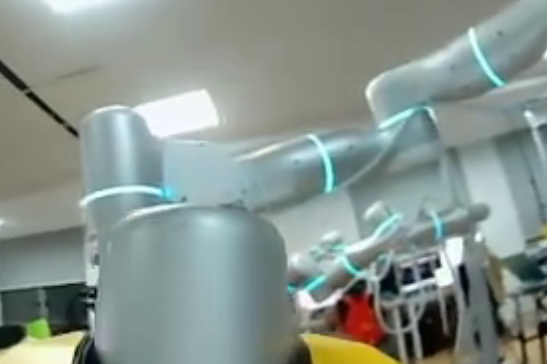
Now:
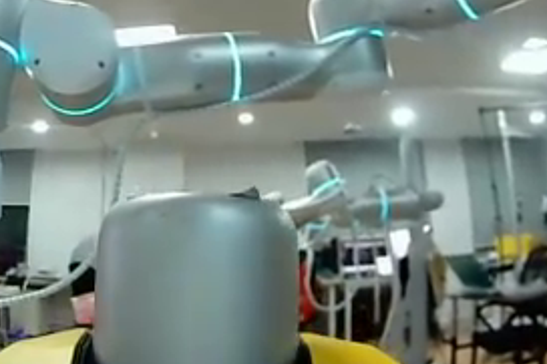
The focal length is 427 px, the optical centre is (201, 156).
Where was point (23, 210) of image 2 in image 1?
[80, 287]
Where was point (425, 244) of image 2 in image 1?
[480, 253]
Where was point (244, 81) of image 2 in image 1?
[334, 175]
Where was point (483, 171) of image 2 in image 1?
[519, 164]
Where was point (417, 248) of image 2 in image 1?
[473, 258]
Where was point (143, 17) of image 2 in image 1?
[175, 87]
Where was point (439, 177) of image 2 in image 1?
[478, 180]
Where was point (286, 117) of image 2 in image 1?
hidden
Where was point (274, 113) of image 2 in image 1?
hidden
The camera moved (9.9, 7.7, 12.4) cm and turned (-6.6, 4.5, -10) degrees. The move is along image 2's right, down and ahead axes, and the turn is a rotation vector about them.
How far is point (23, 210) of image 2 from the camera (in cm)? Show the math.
Same point in image 1: (80, 287)
Lens distortion: too large to triangulate
Estimated depth: about 521.5 cm
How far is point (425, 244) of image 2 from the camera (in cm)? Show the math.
Same point in image 1: (480, 253)
Lens distortion: too large to triangulate
Estimated depth: about 179.8 cm
